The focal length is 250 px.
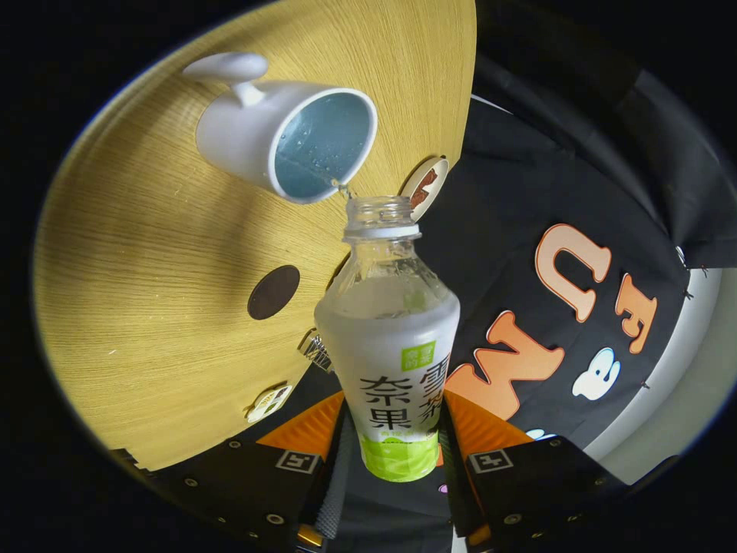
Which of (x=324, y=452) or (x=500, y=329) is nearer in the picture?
(x=324, y=452)

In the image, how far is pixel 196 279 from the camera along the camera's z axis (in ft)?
0.800

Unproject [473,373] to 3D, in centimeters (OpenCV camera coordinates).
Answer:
(30.1, 32.7, 64.0)

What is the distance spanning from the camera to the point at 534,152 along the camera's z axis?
70.5 cm

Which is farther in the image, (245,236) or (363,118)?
(245,236)

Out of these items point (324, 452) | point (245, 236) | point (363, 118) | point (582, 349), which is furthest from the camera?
point (582, 349)

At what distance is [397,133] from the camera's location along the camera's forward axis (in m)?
0.360

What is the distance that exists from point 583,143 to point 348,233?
46.21 inches

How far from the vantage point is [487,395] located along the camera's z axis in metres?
0.621

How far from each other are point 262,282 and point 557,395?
3.063 feet

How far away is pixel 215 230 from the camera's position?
0.231 meters

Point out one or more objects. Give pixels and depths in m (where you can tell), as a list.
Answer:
- cup [287,134]
- bottle [391,338]: 0.080 m

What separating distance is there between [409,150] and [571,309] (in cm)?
72.0

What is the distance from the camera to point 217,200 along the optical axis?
8.19 inches

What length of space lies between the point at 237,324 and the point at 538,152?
113.8cm

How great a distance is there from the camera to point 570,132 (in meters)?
0.593

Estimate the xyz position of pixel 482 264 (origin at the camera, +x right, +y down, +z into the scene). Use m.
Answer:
(0.333, -0.043, 0.685)

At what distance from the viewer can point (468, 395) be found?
2.075ft
